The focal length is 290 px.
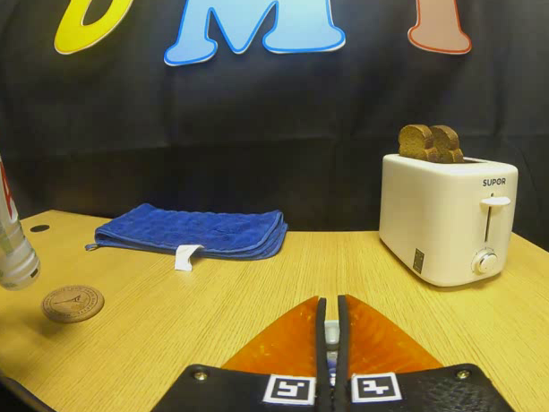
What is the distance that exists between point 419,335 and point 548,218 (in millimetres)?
426

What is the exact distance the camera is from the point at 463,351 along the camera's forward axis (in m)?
0.176

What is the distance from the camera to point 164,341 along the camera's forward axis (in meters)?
0.240

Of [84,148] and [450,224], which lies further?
[84,148]

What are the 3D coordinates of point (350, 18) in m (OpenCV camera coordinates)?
(0.129, -0.402, 0.415)

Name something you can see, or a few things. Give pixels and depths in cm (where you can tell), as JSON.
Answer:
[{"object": "folded blue cloth", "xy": [192, 231], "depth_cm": 49.0}, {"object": "white toaster", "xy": [450, 218], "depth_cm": 25.8}, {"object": "coaster", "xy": [72, 303]}]

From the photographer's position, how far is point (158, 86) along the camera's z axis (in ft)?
1.643

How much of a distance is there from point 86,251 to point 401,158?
56.8 cm

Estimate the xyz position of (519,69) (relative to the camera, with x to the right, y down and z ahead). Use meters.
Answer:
(0.497, -0.313, 0.355)

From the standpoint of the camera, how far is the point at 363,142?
1.597 feet

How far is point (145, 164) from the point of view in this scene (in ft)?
1.860

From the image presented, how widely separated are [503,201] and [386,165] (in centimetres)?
20.6

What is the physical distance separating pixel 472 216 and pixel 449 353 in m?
0.163

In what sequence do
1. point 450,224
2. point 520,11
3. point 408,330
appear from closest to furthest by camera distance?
point 408,330, point 450,224, point 520,11

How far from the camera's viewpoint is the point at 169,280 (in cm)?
36.9

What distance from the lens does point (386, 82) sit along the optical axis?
44.7cm

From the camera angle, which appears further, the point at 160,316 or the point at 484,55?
the point at 484,55

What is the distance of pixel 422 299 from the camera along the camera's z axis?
0.900 feet
